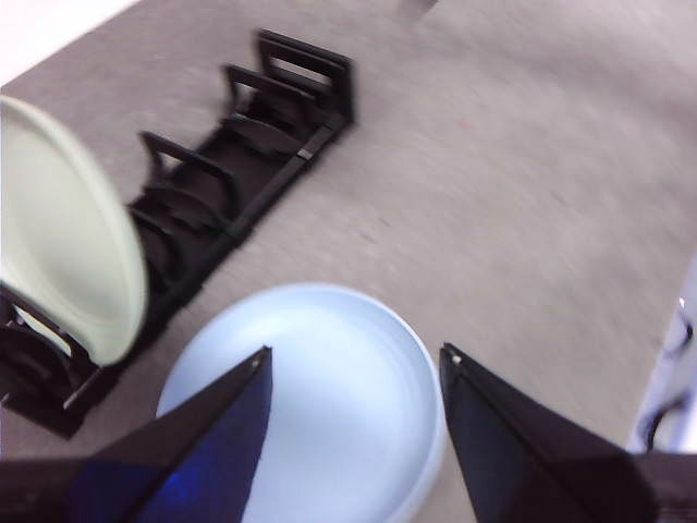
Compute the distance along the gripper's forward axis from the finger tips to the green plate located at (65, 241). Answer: 0.239 meters
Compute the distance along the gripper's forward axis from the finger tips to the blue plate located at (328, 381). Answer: 0.210 meters
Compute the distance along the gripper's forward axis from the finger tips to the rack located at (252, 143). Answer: 0.412 meters
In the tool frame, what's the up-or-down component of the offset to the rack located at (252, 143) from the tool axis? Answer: up by 0.007 meters
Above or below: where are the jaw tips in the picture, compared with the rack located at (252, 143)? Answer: below
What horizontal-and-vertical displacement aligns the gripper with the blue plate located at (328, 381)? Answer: left by 0.022 meters, then down by 0.148 meters
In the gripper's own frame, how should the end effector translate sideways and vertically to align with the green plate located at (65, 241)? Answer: left by 0.217 meters, then down by 0.044 meters
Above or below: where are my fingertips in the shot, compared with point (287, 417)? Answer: above
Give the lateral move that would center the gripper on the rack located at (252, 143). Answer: left by 0.109 meters
